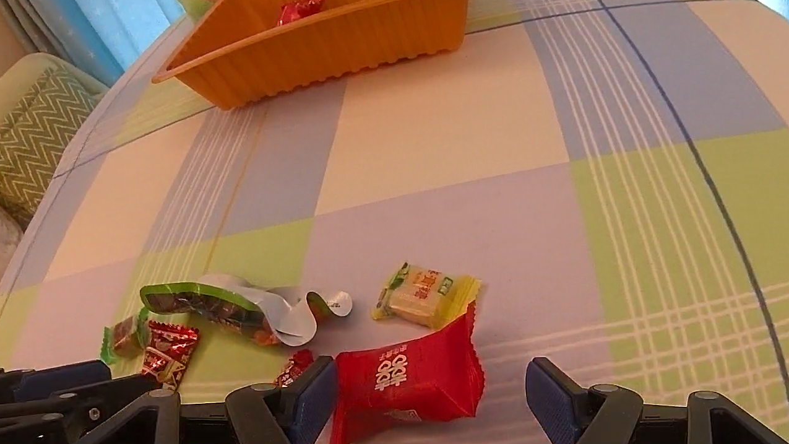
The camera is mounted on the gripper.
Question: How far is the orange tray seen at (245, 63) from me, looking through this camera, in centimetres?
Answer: 31.2 centimetres or so.

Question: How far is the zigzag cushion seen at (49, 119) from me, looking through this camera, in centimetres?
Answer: 85.7 centimetres or so.

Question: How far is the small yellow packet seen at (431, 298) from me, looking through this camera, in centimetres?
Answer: 19.6 centimetres or so.

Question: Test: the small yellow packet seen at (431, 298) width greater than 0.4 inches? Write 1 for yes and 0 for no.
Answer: 1

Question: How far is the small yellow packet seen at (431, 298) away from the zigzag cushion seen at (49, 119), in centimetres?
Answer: Best guess: 124.5 centimetres.

